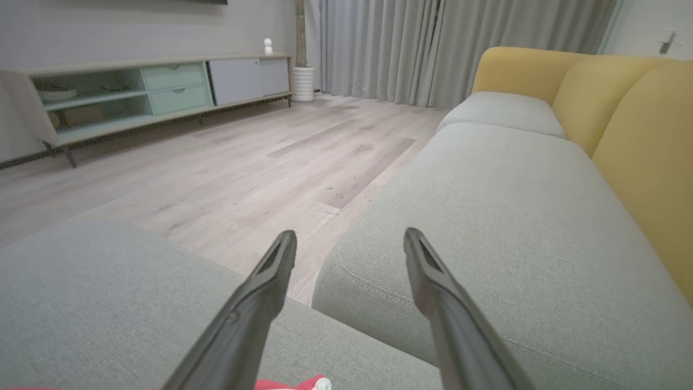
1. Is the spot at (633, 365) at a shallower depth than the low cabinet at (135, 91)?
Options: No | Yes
Yes
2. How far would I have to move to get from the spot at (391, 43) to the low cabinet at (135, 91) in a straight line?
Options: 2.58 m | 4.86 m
2.58 m
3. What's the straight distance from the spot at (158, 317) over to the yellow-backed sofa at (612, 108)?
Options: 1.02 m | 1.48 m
1.48 m
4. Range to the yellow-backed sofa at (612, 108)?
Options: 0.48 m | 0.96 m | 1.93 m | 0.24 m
0.96 m
